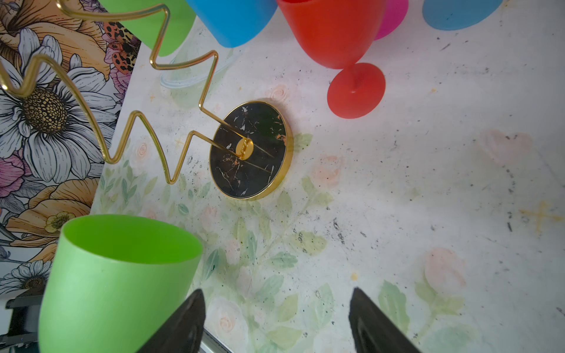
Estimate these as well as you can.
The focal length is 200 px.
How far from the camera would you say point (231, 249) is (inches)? The camera is 12.9in from point (231, 249).
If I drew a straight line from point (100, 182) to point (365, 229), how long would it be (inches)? I get 28.6in.
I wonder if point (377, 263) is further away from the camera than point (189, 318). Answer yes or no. yes
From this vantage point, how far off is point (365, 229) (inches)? I'd say 9.5in.
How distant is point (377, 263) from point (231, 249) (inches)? Looks like 8.6in.
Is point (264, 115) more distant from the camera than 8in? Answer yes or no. yes
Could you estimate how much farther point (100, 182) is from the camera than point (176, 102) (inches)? About 4.6in.
